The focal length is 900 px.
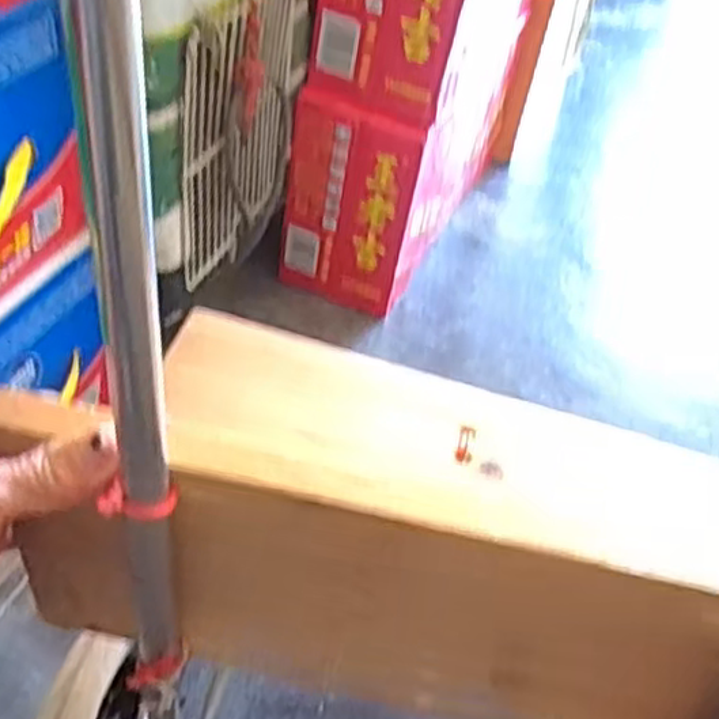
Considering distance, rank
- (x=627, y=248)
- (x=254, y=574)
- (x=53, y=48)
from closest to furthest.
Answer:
(x=254, y=574) < (x=53, y=48) < (x=627, y=248)

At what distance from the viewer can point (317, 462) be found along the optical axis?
48.6 cm

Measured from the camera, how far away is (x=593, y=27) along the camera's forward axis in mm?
1505

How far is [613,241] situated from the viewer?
42.91 inches

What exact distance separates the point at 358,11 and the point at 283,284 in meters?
0.281

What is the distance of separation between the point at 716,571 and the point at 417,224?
1.545 ft

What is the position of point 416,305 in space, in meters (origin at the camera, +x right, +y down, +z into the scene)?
(0.058, -0.055, 0.918)

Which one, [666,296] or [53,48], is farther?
[666,296]

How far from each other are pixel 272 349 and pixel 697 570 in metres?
0.265

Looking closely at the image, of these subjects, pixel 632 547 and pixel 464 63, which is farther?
pixel 464 63

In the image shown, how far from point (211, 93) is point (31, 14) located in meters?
0.146

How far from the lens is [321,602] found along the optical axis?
36.2 cm

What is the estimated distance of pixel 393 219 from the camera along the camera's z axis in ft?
2.667

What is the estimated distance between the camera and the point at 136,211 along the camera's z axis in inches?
8.90

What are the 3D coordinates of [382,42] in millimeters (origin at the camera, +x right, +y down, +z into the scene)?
(19, -256, 732)

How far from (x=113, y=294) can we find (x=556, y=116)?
3.877ft

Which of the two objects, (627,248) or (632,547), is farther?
(627,248)

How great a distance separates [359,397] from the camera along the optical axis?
524mm

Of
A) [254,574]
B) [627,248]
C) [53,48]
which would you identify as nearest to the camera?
[254,574]

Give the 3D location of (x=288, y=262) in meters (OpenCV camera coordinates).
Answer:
(-0.070, -0.095, 0.888)

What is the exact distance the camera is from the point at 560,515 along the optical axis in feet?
1.584

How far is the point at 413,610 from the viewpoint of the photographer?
0.353 meters
